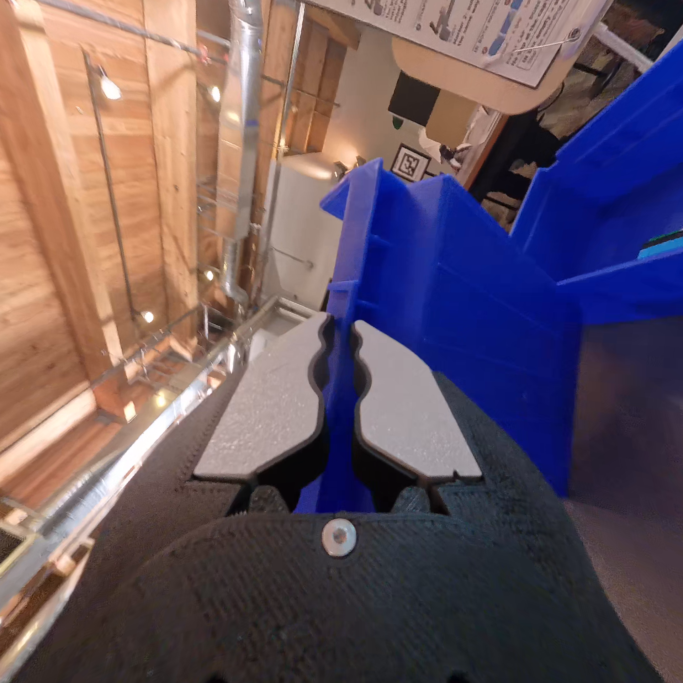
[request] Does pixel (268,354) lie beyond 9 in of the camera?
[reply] no
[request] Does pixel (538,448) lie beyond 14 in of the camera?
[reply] no
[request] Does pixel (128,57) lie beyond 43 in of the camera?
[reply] yes
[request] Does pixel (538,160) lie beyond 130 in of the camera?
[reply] no
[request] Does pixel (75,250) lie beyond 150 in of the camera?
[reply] no
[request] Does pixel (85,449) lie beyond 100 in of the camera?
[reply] yes
